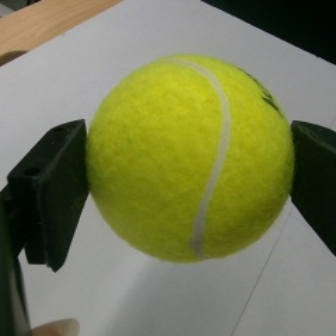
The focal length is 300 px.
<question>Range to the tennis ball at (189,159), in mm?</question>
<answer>About 66 mm</answer>
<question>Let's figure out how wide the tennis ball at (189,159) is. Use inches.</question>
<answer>About 2.2 in</answer>
